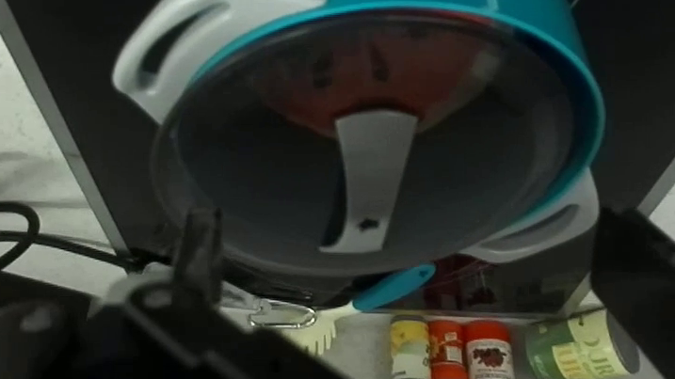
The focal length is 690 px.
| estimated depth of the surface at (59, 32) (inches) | 10.4 |
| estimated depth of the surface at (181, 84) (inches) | 6.6 |
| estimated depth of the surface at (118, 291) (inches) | 18.9 |
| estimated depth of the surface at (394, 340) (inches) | 20.6 |
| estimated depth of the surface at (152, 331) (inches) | 4.2 |
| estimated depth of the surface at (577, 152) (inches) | 7.5 |
